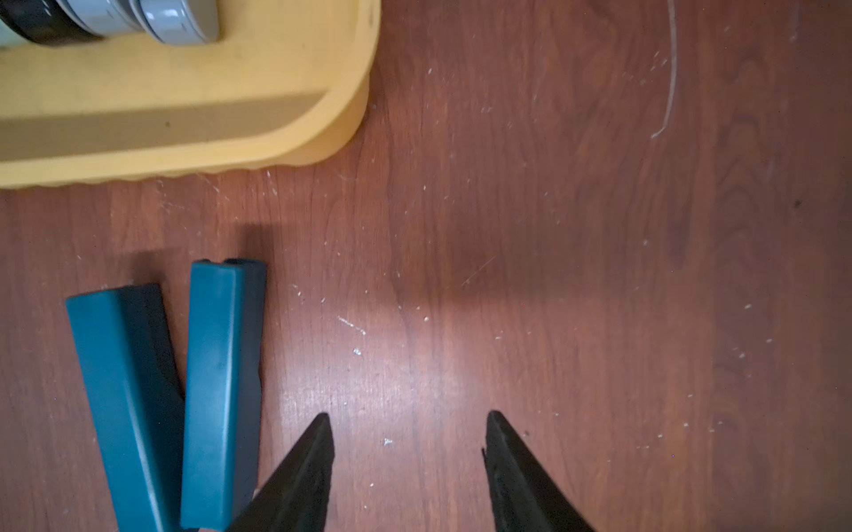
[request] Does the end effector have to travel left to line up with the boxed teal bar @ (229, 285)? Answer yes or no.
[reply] Yes.
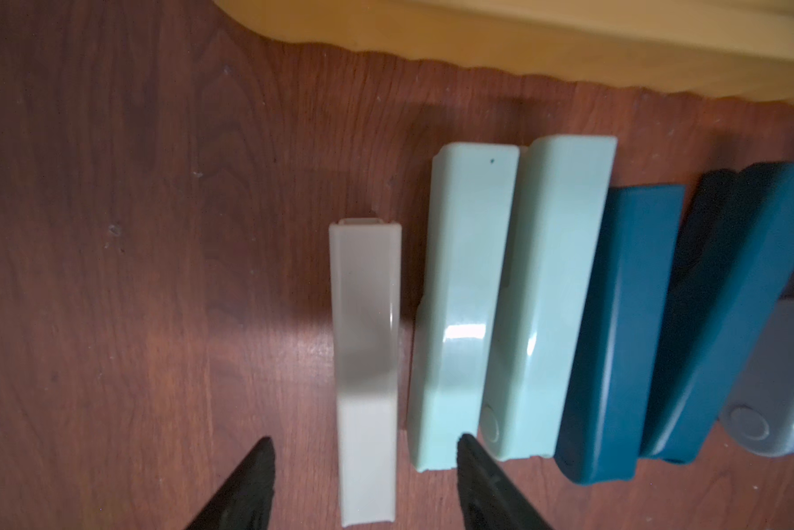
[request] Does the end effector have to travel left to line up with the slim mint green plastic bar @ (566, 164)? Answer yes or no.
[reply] No.
